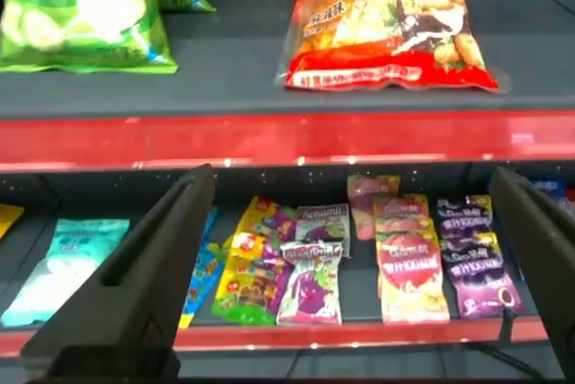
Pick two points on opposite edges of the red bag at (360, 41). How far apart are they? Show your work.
Physical span ≈ 15.5 cm
Endpoints: (289, 41), (476, 42)
Span in pixels = sqrt((476 - 289)^2 + (42 - 41)^2) = 187 px
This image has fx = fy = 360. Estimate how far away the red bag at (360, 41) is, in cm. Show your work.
Distance = focal length * physical span / span in pixels = 360 * 15.5 / 187 = 29.8 cm
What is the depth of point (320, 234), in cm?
68.9
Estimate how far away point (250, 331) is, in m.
0.572
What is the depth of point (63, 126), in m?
0.276
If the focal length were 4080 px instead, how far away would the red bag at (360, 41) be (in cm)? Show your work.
Distance = focal length * physical span / span in pixels = 4080 * 15.5 / 187 = 338.2 cm
